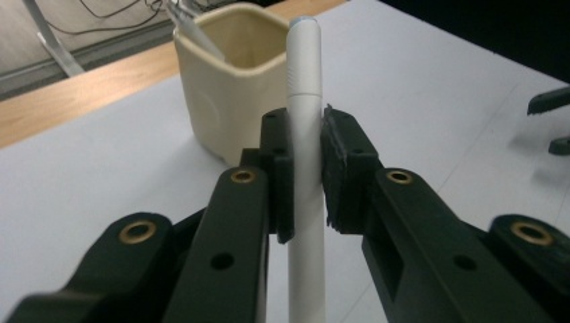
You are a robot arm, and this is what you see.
> Determine the distance from the point at column 412, row 144 to the slim white plastic pen at column 305, row 167.
24.0cm
> Camera-to-slim white plastic pen at column 305, row 167 range?
10.6cm
> What distance is there between the point at column 387, row 268 and the point at column 100, row 163?
26.4cm
> Assess if the point at column 249, row 207 is at a larger distance from the camera than the point at column 145, row 72.
nope
> Quick one: depth of the point at column 104, row 30?
153.2cm
> Could you estimate how far the point at column 369, row 230 is from the camera?
8.5cm
> What distance separates the point at column 100, row 163 from the camera?
25.6cm
> Give me the depth of the point at column 387, row 268.
7.6cm
